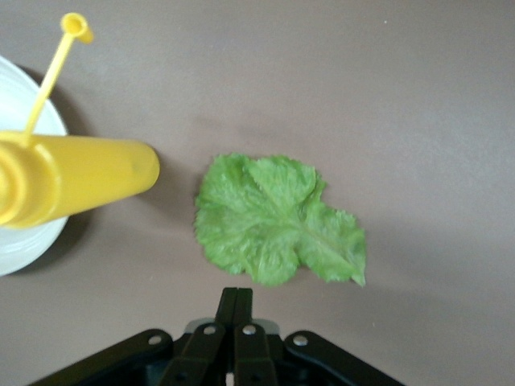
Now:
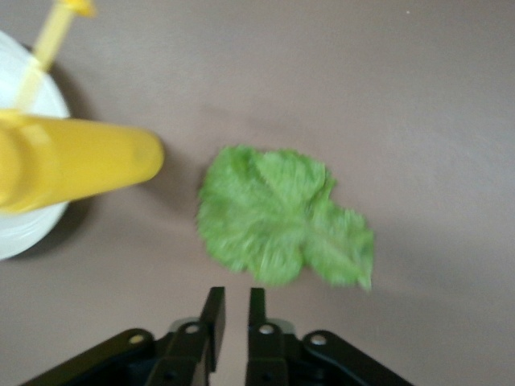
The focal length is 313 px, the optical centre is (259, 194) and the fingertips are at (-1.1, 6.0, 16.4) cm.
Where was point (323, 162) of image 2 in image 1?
[313, 166]
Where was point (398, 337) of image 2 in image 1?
[395, 333]
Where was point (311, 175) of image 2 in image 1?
[303, 179]
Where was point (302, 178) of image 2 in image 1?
[294, 182]
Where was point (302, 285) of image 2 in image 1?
[299, 284]
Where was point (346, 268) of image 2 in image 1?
[340, 267]
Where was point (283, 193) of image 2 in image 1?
[276, 197]
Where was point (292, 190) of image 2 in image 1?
[285, 194]
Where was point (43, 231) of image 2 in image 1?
[45, 244]
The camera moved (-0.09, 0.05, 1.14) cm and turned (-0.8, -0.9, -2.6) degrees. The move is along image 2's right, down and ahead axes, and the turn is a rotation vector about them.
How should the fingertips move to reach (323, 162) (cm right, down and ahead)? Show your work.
Match in image 1: (313, 166)
Lens distortion: small
Without the rotation = (313, 166) rotated by (0.8, 0.9, 2.6) degrees = (319, 164)
Shift in x = 319 - 323 = -4 px, too small to triangulate
Depth: about 27.0 cm
Right of the camera = (x - centre x) * depth / focal length = (323 - 259) * 27.0 / 313 = 5.5 cm
Down from the camera = (y - centre y) * depth / focal length = (162 - 194) * 27.0 / 313 = -2.8 cm
From the fingertips = (right, down, depth) - fingertips = (5.5, -2.8, 27.0) - (-1.1, 6.0, 16.4) = (6.6, -8.8, 10.6) cm
Between the fingers? no
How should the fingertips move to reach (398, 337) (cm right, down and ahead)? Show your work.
Match in image 1: (395, 333)
Lens distortion: small
Without the rotation = (395, 333) rotated by (0.8, 0.9, 2.6) degrees = (394, 335)
Shift in x = 394 - 398 = -4 px, too small to triangulate
Depth: about 29.1 cm
Right of the camera: about 13.1 cm
Down from the camera: about 13.5 cm
From the fingertips = (right, down, depth) - fingertips = (13.1, 13.5, 29.1) - (-1.1, 6.0, 16.4) = (14.2, 7.5, 12.7) cm
Between the fingers? no
